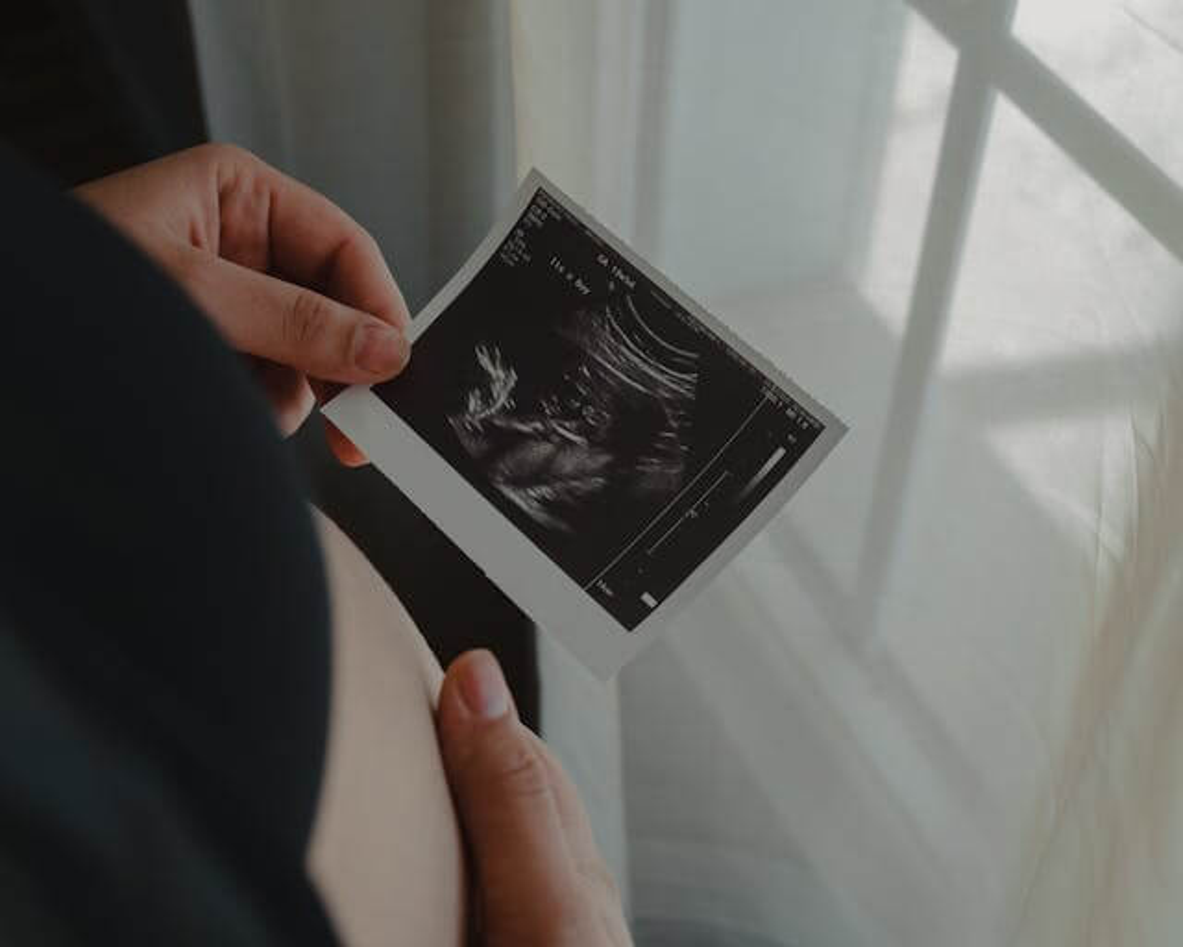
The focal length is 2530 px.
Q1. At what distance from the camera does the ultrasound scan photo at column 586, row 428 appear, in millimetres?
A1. Approx. 644 millimetres

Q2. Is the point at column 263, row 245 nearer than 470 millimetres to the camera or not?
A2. No

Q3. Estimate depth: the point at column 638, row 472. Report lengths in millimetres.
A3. Approx. 638 millimetres

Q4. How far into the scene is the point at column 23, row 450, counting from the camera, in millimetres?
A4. Approx. 361 millimetres

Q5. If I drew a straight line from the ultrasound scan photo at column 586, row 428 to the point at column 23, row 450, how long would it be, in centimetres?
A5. Approx. 29.4 centimetres

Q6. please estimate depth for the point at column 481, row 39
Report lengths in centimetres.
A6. Approx. 76.8 centimetres

